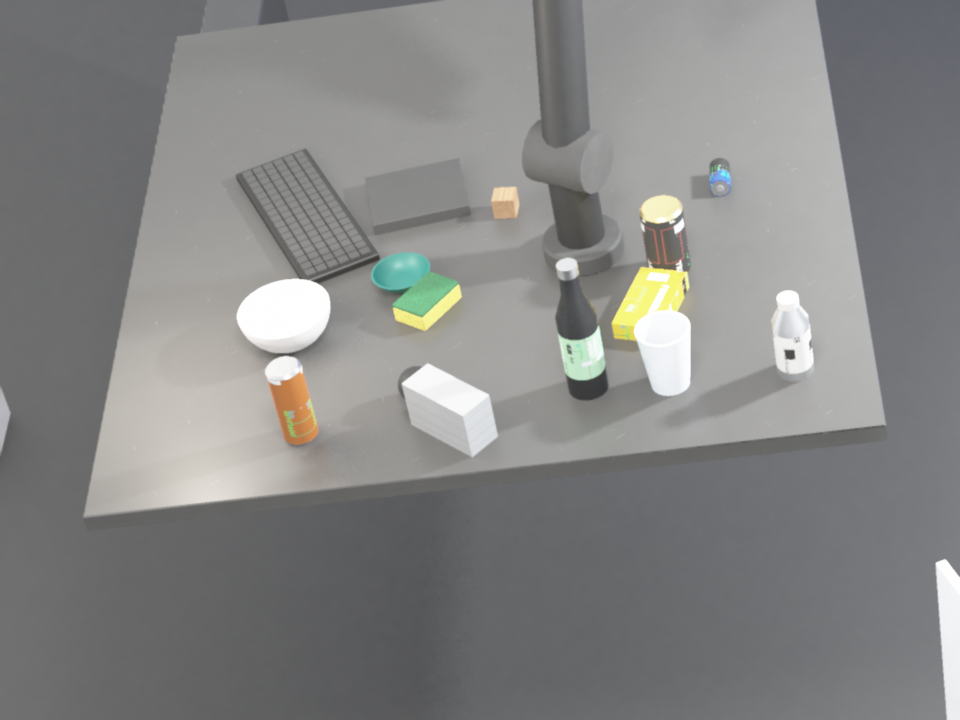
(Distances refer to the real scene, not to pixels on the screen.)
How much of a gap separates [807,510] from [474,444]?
1.232m

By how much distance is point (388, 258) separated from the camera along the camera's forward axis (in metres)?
4.053

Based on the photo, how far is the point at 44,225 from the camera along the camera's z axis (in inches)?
231.25

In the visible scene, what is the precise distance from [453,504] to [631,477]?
0.347 m

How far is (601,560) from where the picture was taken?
4.723 meters

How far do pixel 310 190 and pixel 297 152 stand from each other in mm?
121

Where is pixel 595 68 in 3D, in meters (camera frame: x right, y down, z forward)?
(0.201, -0.506, 4.419)

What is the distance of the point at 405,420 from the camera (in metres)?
3.775

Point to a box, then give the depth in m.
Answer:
(649, 298), 3.854 m

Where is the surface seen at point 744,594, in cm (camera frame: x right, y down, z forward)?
(47.7, 42.3, 459.5)

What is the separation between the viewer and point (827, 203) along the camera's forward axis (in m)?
4.013

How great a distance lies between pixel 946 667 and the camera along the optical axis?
11.557ft

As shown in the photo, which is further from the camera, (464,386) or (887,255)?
(887,255)

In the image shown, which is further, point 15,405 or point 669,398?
point 15,405

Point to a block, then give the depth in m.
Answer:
(450, 410), 3.654 m

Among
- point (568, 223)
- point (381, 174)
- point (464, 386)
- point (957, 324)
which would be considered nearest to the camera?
point (464, 386)

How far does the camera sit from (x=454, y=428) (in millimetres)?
3676

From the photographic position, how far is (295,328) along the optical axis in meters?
3.984

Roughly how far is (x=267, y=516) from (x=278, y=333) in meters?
1.053
